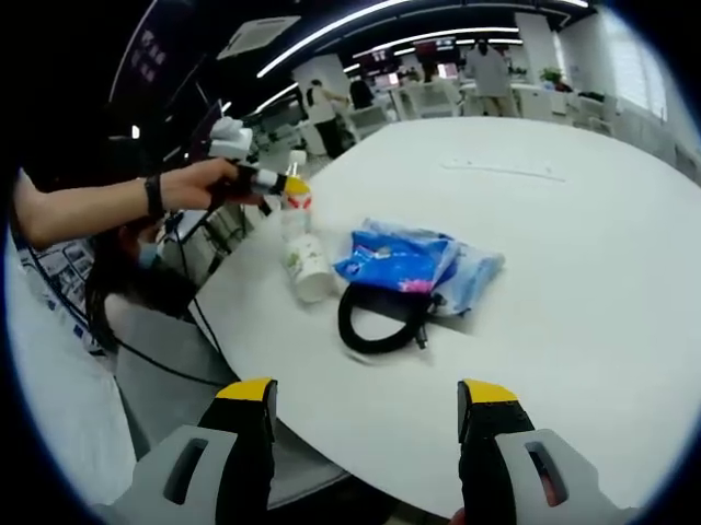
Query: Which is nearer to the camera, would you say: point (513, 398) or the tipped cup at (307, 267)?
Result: point (513, 398)
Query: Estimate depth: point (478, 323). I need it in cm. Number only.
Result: 22.5
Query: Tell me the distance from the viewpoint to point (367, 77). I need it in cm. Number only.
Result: 255.6
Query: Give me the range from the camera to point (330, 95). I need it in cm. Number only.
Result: 246.1
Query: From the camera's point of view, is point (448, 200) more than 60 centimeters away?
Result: No.
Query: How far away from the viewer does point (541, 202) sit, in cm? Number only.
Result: 30.4
